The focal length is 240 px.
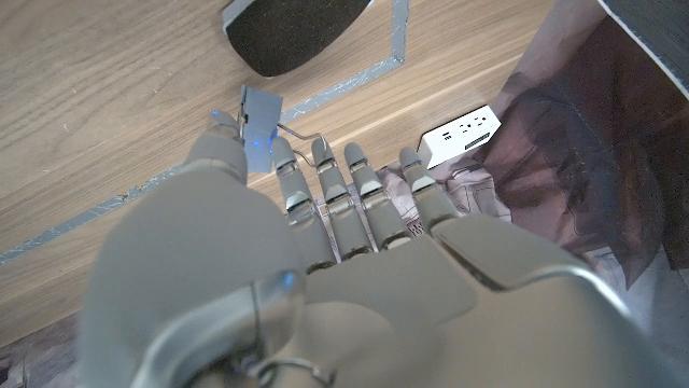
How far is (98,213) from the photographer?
1.037 ft

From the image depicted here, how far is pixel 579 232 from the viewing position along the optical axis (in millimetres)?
454

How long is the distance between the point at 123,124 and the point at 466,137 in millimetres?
506

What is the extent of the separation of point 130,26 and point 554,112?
0.669m

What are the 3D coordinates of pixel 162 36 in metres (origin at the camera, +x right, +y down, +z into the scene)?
(-0.132, -0.112, 0.180)

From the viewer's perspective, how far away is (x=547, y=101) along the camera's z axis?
49.7cm

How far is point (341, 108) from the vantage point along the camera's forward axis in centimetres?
32.2

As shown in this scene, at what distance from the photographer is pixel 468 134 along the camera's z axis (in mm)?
459

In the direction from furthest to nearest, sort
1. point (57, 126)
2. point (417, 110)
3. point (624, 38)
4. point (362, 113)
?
point (624, 38) > point (417, 110) > point (362, 113) > point (57, 126)

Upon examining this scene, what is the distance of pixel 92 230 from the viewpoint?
0.340 metres

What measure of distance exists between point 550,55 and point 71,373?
1.169 metres

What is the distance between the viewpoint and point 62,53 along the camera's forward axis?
0.549ft

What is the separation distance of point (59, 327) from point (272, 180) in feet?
2.077

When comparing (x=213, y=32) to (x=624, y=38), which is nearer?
(x=213, y=32)

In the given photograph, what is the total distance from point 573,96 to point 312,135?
0.545m

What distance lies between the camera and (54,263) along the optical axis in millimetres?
376

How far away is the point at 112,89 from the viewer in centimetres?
19.8

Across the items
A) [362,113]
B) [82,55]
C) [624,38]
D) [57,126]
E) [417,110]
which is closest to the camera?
[82,55]

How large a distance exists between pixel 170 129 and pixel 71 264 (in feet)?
1.131

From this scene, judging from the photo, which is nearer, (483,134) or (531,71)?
(483,134)

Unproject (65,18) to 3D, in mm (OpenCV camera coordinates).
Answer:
(-174, -105, 153)

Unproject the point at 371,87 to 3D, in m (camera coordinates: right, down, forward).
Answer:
(0.042, -0.132, 0.311)

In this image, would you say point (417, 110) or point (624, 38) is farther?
point (624, 38)
